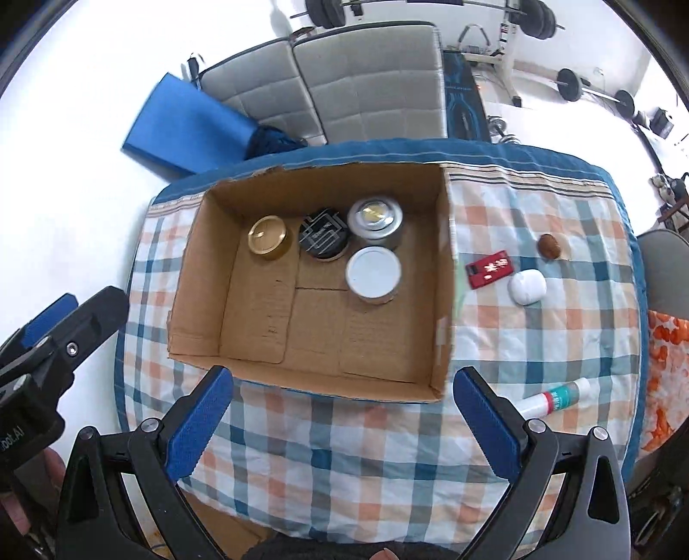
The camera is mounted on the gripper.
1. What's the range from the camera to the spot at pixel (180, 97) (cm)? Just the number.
53.1
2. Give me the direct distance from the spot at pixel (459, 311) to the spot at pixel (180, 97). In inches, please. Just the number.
36.2
